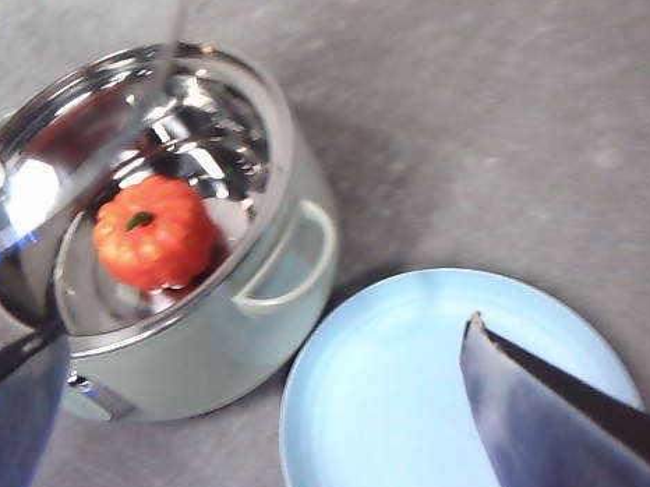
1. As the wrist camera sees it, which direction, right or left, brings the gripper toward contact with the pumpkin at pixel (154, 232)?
left
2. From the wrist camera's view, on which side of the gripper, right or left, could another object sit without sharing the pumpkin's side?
right
